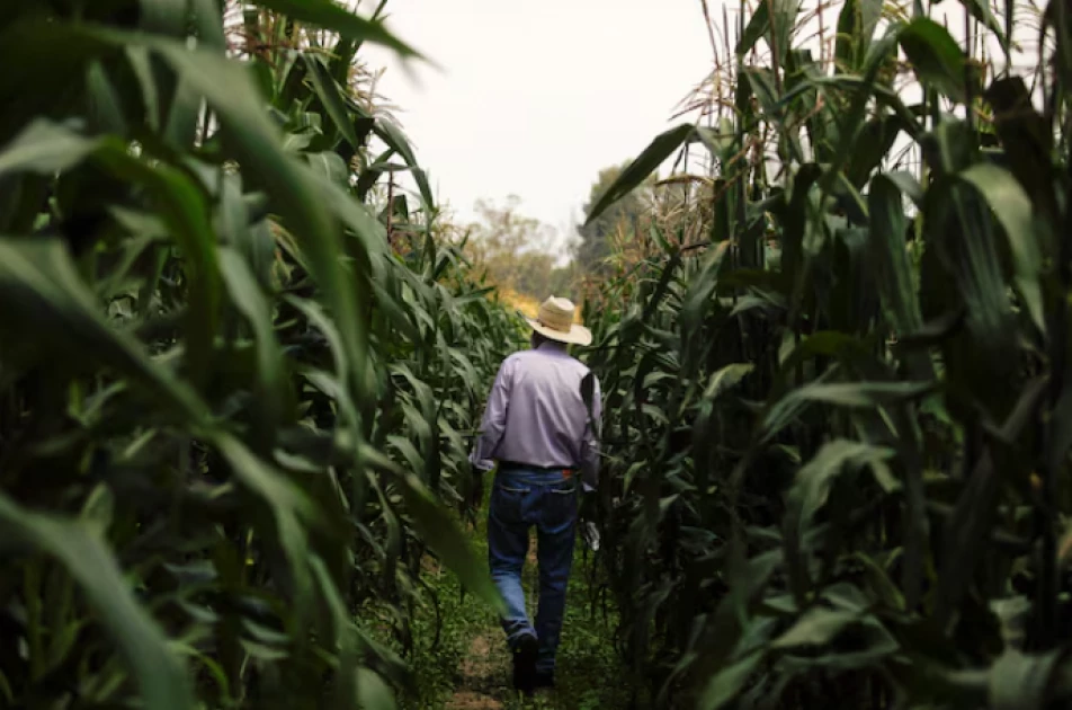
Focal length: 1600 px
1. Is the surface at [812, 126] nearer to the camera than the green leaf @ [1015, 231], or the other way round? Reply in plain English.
It's the green leaf @ [1015, 231].
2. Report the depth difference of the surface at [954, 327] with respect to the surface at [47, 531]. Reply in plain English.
Something like 0.51 metres.
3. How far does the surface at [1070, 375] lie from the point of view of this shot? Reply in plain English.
It's 3.72 metres away.
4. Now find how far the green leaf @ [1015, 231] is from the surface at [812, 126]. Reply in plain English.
Roughly 1.22 metres in a straight line.
